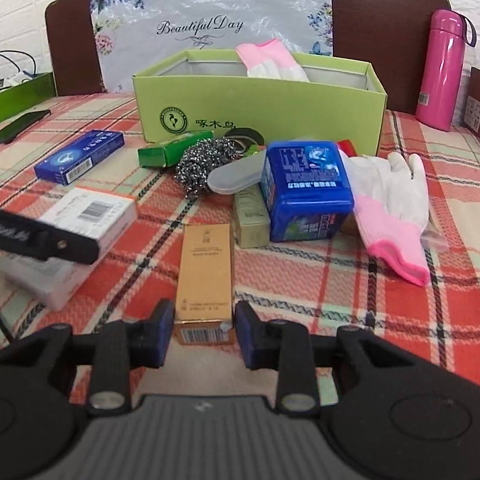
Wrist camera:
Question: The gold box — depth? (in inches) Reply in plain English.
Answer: The gold box sits 7.1 inches from the camera.

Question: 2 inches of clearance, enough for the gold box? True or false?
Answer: True

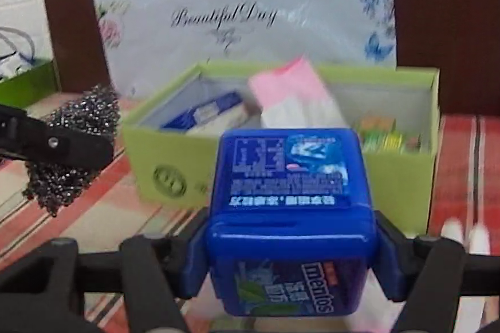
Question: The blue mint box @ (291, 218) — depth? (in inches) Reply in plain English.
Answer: The blue mint box @ (291, 218) sits 4.7 inches from the camera.

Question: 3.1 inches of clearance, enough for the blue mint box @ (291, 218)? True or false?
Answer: True

